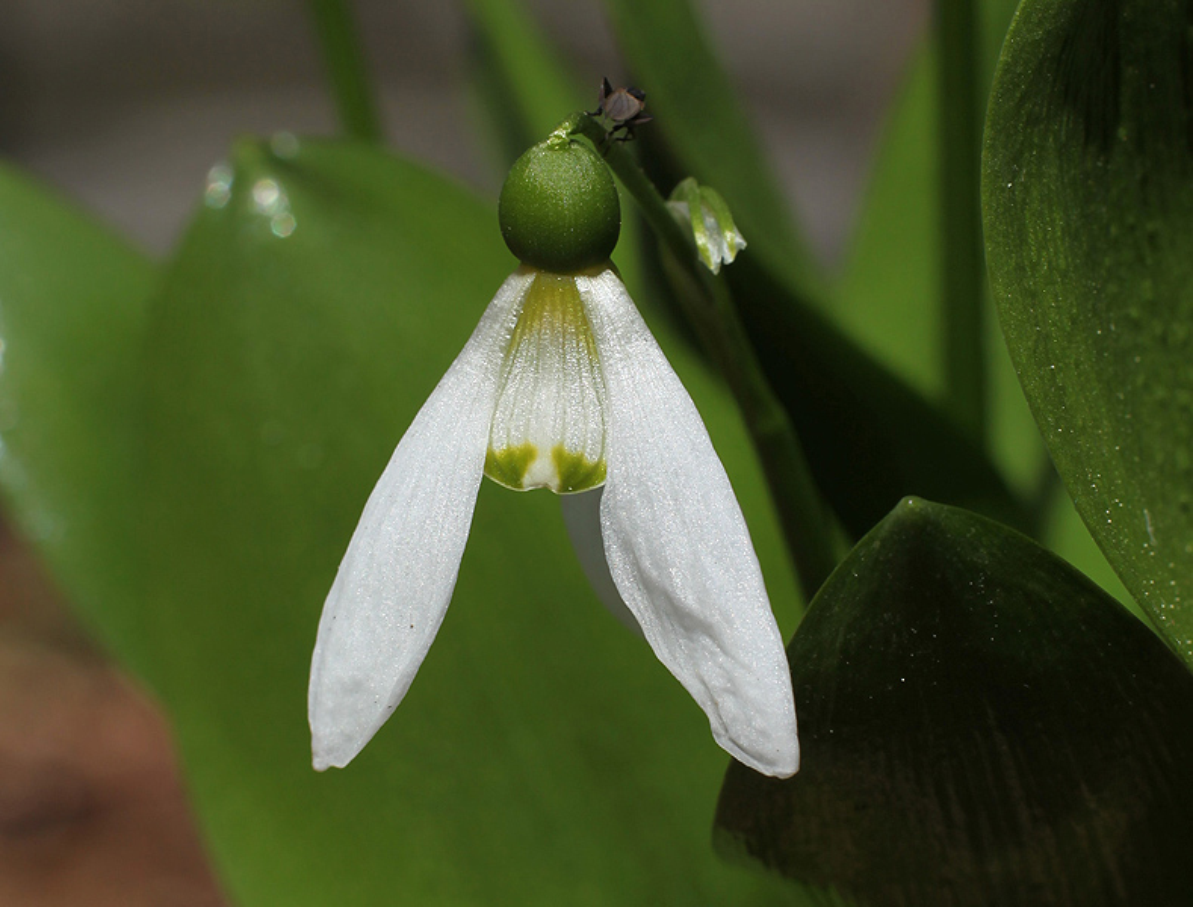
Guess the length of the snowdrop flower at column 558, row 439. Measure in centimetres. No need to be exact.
Probably 3 cm.
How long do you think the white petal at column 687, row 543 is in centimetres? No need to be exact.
Somewhere around 2 cm.
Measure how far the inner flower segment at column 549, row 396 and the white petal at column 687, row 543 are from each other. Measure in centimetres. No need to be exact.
Straight line: 1 cm.
